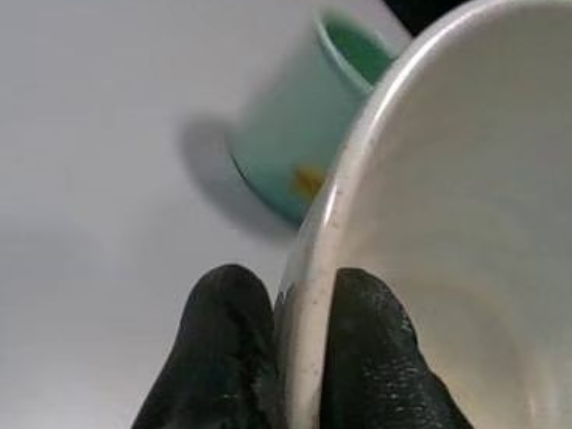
- depth of the spot at pixel (x=127, y=256) (inches): 9.2
- depth of the spot at pixel (x=454, y=409) (inches): 2.6
- depth of the spot at pixel (x=97, y=303) (inches): 8.3
- depth of the spot at pixel (x=382, y=372) (inches): 2.6
- depth of the spot at pixel (x=53, y=203) (inches): 8.9
